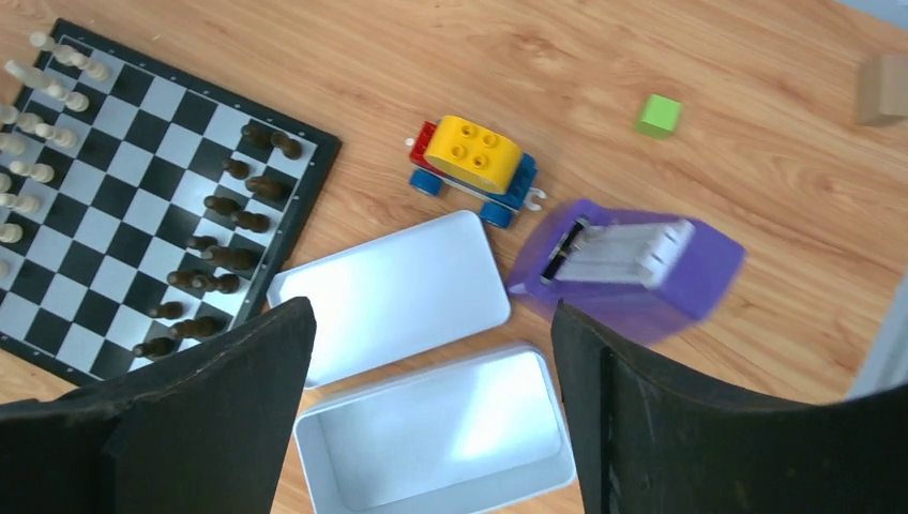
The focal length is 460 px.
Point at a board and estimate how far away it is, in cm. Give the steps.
Pixel: (99, 251)
Endpoints: (68, 379), (198, 77)
Size in pixels = √((198 − 68)² + (379 − 77)²) = 329 px
Actual size ≈ 27.9 cm
Distance from the camera = focal length × actual size ÷ size in pixels = 460 × 27.9 ÷ 329 = 39.0 cm
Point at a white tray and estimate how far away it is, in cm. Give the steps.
Pixel: (405, 293)
Endpoints: (368, 243), (407, 355)
Size in pixels = √((407 − 368)² + (355 − 243)²) = 119 px
Actual size ≈ 10.0 cm
Distance from the camera = focal length × actual size ÷ size in pixels = 460 × 10.0 ÷ 119 = 38.7 cm
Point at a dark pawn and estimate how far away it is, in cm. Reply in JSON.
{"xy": [247, 220], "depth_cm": 35.8}
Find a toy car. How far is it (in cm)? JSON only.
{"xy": [465, 157], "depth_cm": 31.2}
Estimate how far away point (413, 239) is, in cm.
39.1
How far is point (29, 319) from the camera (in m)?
0.387
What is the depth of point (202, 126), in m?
0.394
